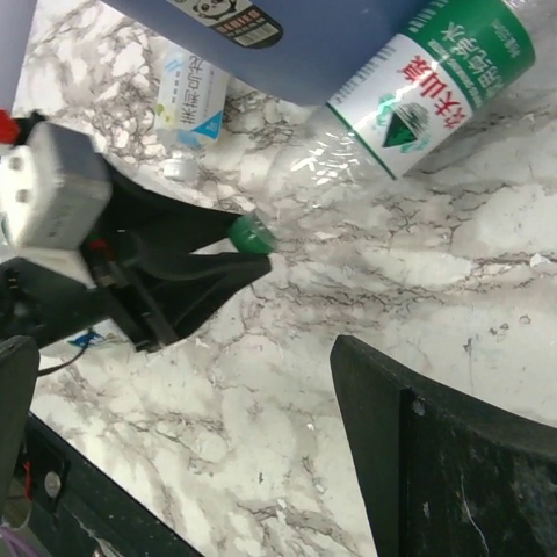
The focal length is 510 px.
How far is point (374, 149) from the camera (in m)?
0.262
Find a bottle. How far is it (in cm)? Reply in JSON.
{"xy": [192, 81], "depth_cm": 44.1}
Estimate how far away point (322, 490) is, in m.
0.379
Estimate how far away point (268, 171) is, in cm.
44.4
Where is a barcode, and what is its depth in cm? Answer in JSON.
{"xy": [263, 31], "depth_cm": 26.8}
